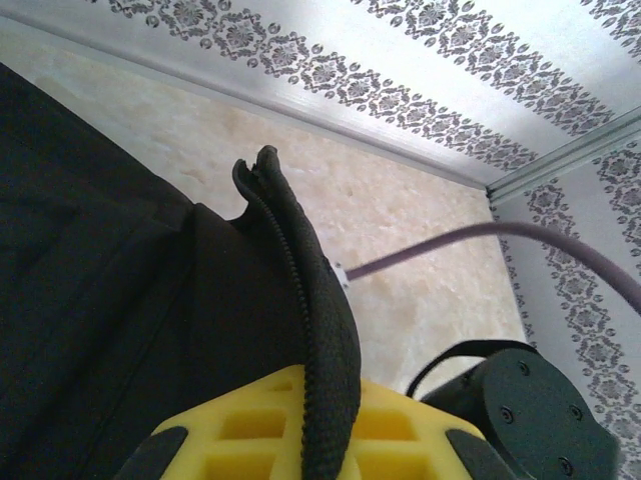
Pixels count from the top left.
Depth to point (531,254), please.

Around 0.791 metres.

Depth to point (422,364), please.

Around 0.527 metres.

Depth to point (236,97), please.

Around 0.518 metres.

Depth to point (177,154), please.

Around 0.432 metres.

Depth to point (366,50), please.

Around 0.489 metres.

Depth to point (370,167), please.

Around 0.615 metres.

